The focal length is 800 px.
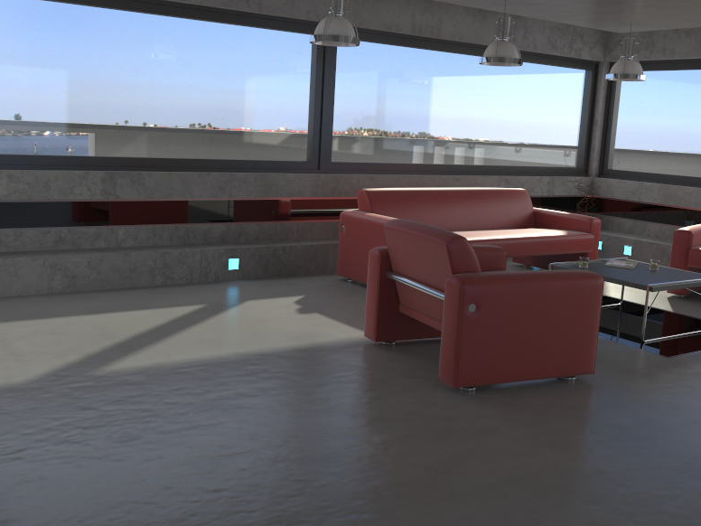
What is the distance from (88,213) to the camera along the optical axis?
6.84 m

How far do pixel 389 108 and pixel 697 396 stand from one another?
490cm

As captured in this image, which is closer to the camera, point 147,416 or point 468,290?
point 147,416

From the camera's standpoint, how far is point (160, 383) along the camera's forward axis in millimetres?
4441

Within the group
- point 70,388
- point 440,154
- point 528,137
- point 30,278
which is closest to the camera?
point 70,388

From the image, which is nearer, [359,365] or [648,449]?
[648,449]

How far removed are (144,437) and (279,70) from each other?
494 centimetres

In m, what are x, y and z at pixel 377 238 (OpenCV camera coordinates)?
(0.24, -0.22, 7.13)

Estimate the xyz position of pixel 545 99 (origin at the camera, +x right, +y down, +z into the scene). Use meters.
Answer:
(2.44, -2.05, 10.05)

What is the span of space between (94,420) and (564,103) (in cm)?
803

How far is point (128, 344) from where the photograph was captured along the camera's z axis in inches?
203

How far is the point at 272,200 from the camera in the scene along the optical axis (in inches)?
309

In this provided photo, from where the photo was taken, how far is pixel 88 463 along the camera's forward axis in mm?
3391

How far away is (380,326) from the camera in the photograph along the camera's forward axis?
5385 mm

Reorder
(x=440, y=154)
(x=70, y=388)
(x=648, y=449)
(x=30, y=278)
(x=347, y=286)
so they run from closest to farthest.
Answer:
(x=648, y=449) → (x=70, y=388) → (x=30, y=278) → (x=347, y=286) → (x=440, y=154)

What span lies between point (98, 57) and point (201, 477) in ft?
15.2

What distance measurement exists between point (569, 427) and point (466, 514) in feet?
3.96

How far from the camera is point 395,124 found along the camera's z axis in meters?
8.75

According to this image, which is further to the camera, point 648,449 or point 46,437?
point 648,449

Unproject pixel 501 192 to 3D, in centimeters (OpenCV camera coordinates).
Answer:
(162, -76, 860)

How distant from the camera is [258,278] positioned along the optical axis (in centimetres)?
753

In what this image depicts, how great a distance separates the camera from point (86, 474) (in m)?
3.29

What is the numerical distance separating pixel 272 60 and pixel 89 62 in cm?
178
